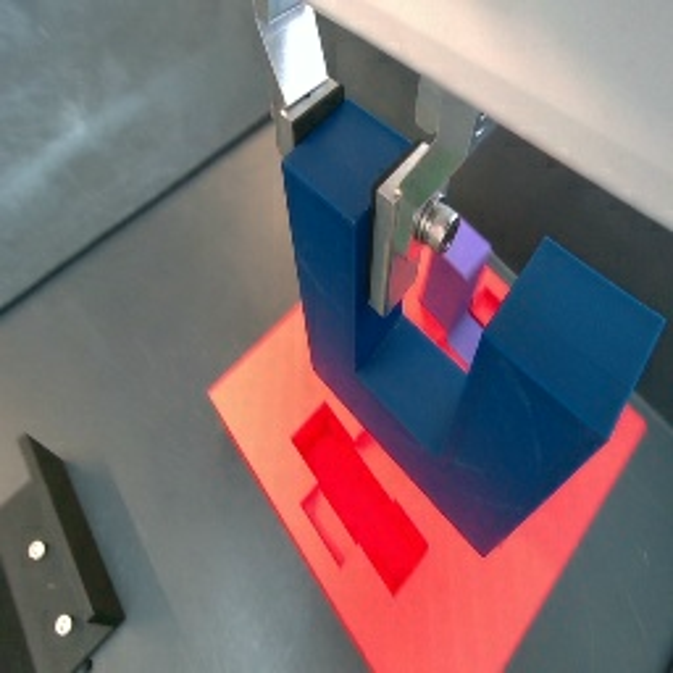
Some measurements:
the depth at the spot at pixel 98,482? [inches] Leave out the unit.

13.3

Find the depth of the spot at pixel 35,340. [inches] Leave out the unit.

15.4

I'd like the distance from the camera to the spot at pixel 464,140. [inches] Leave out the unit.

4.1

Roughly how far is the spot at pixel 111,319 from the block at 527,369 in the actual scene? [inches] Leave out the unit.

15.7

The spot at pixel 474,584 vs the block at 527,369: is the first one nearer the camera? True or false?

false

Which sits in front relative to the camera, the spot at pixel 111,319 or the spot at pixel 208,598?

spot at pixel 208,598

